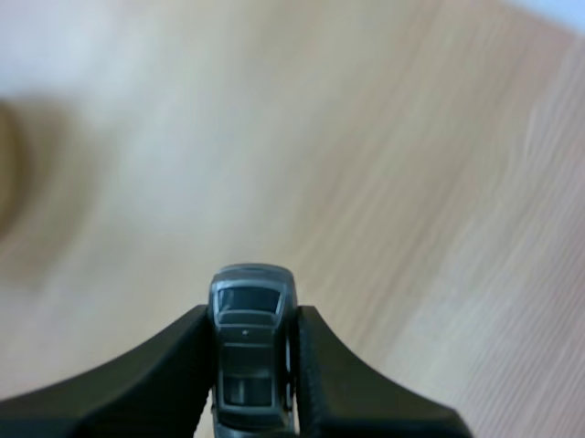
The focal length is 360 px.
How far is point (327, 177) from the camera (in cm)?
23.0
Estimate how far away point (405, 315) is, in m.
0.22
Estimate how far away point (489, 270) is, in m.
0.22
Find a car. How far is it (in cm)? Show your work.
Position in the image: (252, 296)
Endpoints: (216, 350), (291, 350)
Apparent size = 291 - 216 = 75 px
True size: about 2.2 cm
Depth = focal length * true size / apparent size = 360 * 2.2 / 75 = 10.6 cm
